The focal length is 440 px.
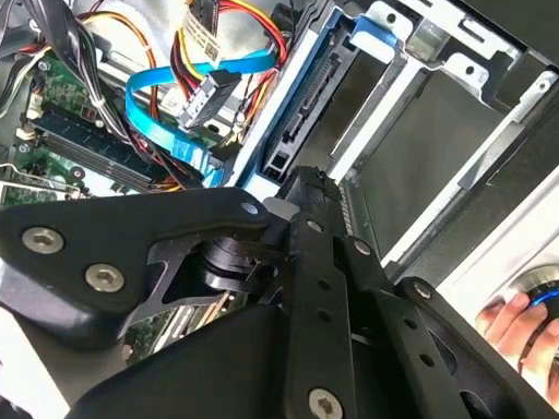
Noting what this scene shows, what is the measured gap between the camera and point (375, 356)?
0.088 m

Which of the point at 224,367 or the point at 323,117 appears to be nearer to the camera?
the point at 224,367

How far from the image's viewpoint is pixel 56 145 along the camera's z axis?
0.319 meters

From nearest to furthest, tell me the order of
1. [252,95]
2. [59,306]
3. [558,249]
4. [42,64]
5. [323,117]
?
[59,306]
[323,117]
[252,95]
[42,64]
[558,249]

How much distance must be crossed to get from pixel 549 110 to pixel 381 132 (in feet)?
0.596

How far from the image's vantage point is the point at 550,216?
1.234 ft

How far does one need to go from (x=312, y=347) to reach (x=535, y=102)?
137mm

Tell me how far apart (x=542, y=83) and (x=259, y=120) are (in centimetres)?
10.8

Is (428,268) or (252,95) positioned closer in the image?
(428,268)

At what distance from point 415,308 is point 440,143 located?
164 mm

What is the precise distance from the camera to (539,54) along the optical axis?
14.3cm

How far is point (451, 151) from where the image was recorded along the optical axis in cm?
22.5

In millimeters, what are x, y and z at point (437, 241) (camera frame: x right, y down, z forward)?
(67, 14, 182)

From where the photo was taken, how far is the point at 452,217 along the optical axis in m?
0.178

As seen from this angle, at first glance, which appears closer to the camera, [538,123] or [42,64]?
[538,123]

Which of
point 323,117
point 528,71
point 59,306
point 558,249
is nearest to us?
point 59,306

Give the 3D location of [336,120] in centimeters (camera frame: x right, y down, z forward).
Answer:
(2.4, -3.7, 18.0)

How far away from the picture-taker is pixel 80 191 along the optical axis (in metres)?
0.357

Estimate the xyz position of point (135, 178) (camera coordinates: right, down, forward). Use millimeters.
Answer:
(-108, -23, 327)

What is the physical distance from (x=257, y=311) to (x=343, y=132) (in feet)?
0.376

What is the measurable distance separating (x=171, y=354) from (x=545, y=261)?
16.82 inches

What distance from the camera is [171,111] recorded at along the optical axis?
0.923 feet

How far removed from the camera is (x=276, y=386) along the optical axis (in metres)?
0.066
